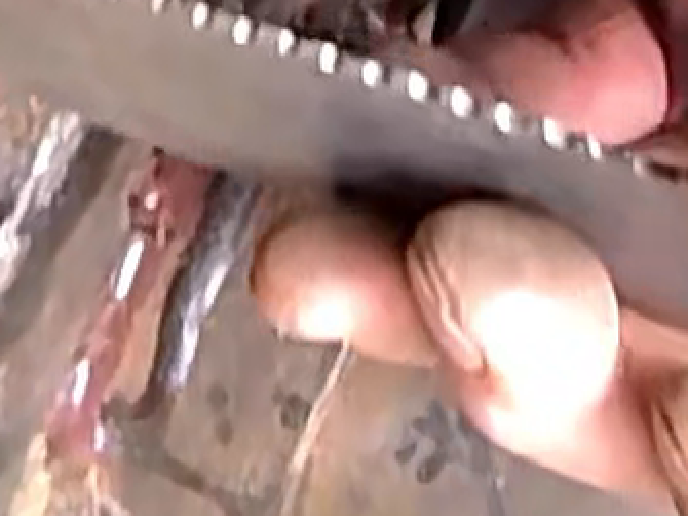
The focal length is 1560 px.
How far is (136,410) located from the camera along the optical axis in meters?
0.235

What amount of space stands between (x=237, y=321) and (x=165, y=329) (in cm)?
1.1

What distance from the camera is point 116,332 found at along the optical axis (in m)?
0.231

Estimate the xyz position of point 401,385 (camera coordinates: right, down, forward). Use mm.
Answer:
(8, 18, 226)

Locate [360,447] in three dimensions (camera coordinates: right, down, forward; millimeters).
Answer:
(2, 28, 229)

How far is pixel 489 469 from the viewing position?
0.223 meters

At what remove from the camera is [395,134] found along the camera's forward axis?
0.145 m

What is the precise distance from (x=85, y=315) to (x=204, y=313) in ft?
0.055

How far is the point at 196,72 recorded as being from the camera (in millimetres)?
152

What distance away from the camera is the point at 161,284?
0.749 feet

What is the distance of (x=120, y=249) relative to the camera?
227 mm

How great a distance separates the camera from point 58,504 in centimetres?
24.6

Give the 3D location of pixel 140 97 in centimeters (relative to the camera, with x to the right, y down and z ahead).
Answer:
(-2.1, -1.7, 16.5)

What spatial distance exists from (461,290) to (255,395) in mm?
93

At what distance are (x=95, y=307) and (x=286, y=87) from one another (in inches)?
3.59

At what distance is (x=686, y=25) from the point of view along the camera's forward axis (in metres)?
0.177
